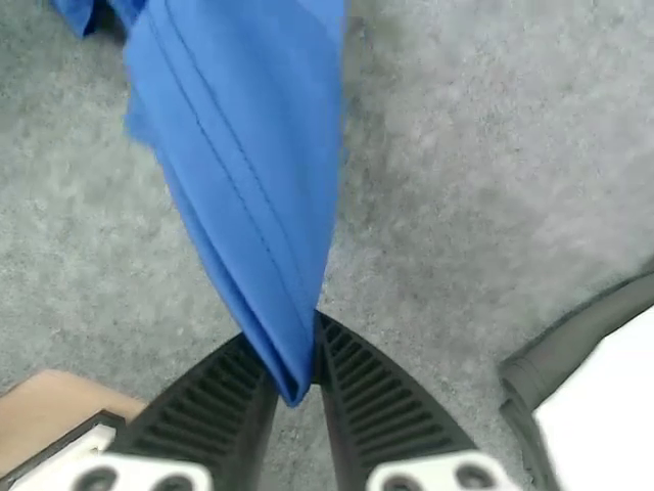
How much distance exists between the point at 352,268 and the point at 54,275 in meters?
0.160

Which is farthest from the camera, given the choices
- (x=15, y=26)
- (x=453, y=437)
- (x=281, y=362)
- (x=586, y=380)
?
(x=586, y=380)

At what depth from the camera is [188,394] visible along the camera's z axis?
9.5cm

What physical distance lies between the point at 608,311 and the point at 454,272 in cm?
11.0

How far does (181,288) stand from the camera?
9.98 inches

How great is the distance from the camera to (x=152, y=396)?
0.248 m

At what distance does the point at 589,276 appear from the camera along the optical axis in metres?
0.322

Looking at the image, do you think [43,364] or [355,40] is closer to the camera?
[43,364]

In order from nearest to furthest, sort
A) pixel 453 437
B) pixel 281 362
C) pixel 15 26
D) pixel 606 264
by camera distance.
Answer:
pixel 453 437, pixel 281 362, pixel 15 26, pixel 606 264

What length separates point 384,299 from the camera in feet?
0.933

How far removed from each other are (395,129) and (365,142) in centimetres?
2.1

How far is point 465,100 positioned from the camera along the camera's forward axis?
0.293m

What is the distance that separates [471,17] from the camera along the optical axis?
292 millimetres

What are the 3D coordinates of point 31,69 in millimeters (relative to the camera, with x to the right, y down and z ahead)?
(-154, -89, 232)

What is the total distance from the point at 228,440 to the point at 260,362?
0.029 metres

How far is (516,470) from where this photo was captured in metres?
0.313

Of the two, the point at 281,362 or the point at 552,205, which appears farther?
the point at 552,205

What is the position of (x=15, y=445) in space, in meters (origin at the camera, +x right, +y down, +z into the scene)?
(-0.167, 0.104, 0.238)

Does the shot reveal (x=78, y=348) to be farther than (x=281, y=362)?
Yes

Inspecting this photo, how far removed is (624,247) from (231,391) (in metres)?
0.325

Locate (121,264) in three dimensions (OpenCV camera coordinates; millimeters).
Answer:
(-115, 10, 246)

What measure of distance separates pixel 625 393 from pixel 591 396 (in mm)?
27

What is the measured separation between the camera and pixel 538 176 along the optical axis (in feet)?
1.013
